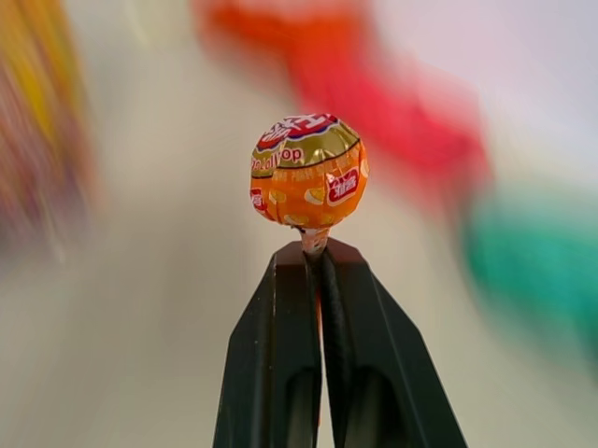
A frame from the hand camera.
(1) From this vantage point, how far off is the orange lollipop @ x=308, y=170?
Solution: 8.0 cm
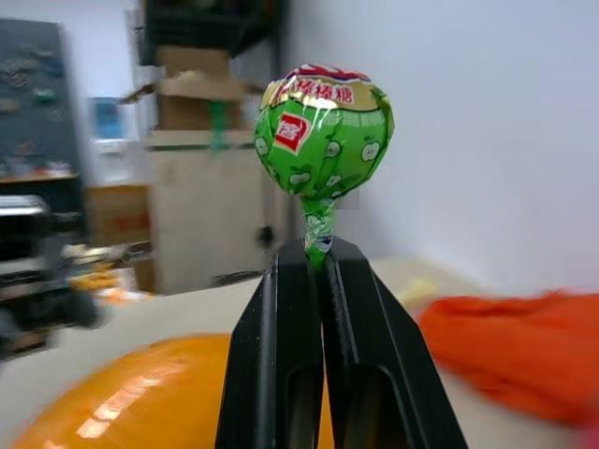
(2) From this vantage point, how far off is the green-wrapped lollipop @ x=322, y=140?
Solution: 8.2 cm
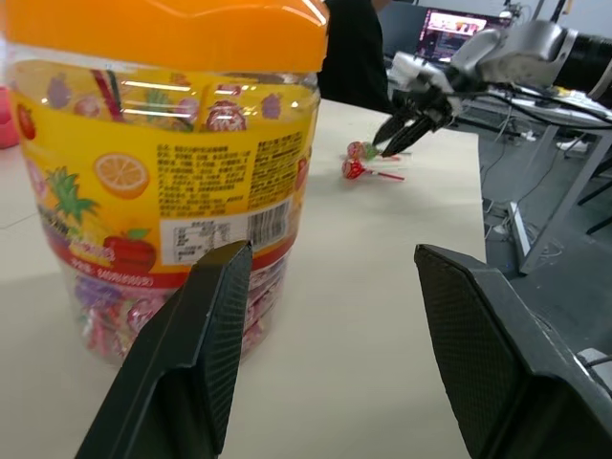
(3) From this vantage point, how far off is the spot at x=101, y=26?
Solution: 10.8 cm
